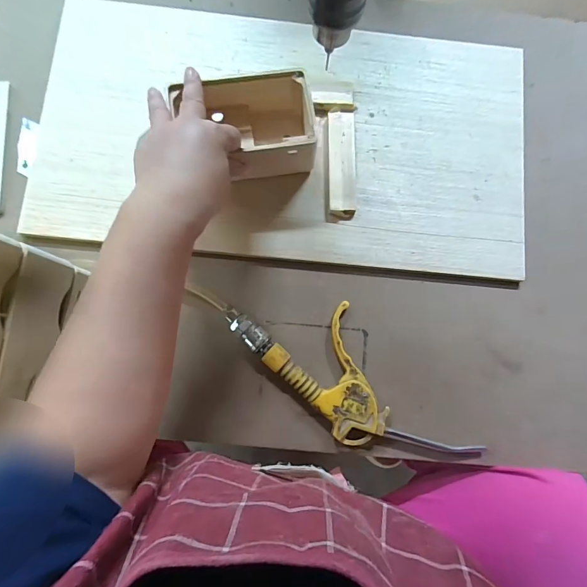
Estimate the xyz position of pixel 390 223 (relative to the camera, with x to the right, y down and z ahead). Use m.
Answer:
(0.097, -0.070, 0.356)

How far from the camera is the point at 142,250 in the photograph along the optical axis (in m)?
0.226

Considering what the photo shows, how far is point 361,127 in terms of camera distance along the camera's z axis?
37.2cm

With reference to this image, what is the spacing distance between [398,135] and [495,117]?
0.350 feet

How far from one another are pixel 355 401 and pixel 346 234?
0.525ft

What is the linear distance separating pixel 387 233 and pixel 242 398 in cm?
21.3

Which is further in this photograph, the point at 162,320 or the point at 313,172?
the point at 313,172

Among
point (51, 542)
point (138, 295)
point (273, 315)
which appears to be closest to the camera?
point (51, 542)

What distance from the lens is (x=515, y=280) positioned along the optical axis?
350 millimetres

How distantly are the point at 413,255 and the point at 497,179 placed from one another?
4.79 inches

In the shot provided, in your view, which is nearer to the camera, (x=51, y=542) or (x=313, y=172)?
(x=51, y=542)

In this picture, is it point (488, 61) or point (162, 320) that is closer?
point (162, 320)

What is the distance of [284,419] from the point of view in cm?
33.5

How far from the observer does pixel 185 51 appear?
0.382 m

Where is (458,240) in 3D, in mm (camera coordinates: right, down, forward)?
(166, -53, 354)

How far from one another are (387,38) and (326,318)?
1.036 ft

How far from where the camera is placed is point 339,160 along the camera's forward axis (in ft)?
1.169

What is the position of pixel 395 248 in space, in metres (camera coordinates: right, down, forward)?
(0.101, -0.044, 0.351)

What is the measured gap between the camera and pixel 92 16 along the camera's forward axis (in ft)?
1.248

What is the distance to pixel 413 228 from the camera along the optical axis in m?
0.356

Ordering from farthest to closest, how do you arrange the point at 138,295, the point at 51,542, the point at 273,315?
the point at 273,315, the point at 138,295, the point at 51,542

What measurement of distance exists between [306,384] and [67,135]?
34.2cm

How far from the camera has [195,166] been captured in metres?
0.244
